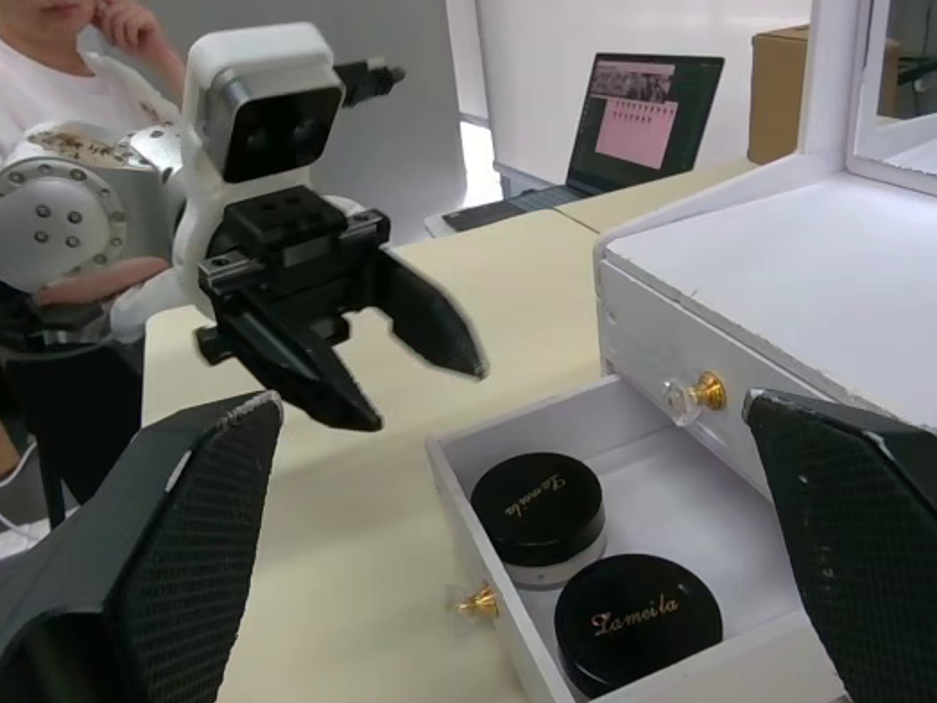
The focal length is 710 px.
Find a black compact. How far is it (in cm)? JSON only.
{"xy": [638, 614], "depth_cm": 22.9}
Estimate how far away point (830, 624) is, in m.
0.084
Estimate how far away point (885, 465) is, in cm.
7.2
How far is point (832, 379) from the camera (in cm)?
18.6
